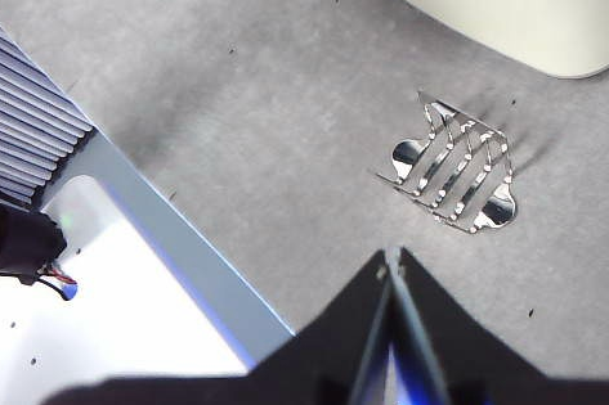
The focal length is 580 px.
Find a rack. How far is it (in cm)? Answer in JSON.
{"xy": [452, 169], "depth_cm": 46.5}
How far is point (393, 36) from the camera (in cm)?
53.2
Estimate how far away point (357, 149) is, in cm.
50.2
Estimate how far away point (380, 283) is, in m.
0.109
